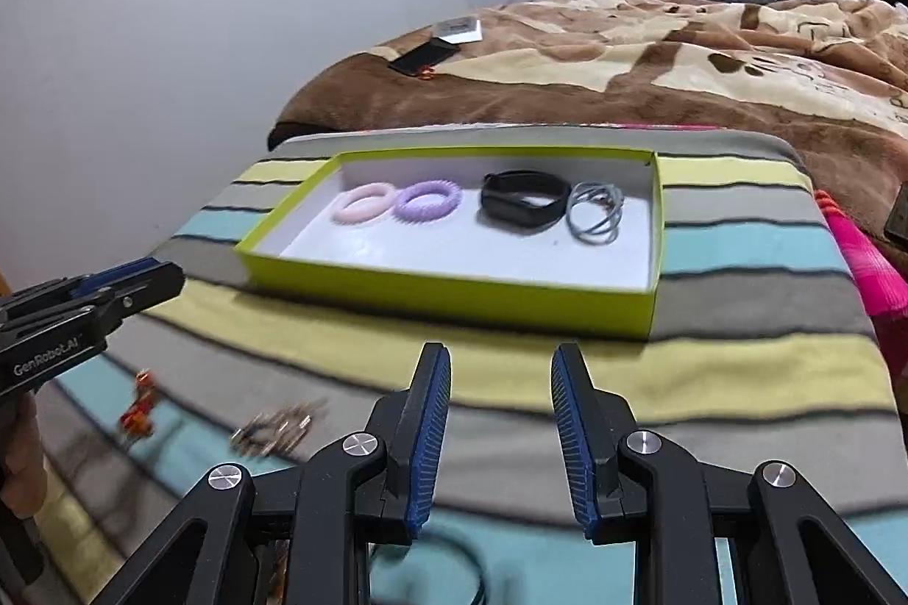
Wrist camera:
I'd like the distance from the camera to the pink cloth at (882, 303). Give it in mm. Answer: 292 millimetres
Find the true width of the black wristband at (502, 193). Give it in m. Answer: 0.06 metres
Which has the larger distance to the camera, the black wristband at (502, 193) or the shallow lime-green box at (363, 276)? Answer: the black wristband
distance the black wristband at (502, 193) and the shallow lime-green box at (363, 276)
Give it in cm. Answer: 11 centimetres
